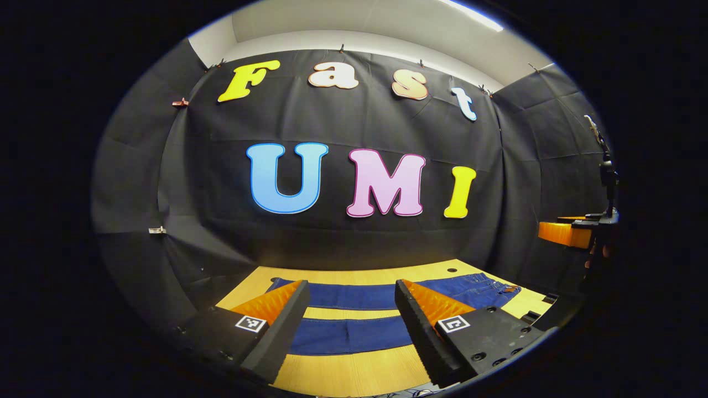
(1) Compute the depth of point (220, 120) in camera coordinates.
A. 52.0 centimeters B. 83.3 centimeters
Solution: A. 52.0 centimeters
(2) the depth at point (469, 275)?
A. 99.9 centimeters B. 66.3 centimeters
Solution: B. 66.3 centimeters
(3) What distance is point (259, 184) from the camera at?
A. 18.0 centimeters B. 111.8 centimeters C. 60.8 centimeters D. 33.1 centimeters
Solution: C. 60.8 centimeters
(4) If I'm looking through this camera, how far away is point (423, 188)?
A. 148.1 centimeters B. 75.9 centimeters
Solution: B. 75.9 centimeters
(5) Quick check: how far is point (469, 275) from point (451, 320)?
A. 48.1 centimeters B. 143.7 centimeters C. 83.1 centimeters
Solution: C. 83.1 centimeters
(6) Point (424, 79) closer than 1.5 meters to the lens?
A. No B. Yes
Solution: B. Yes
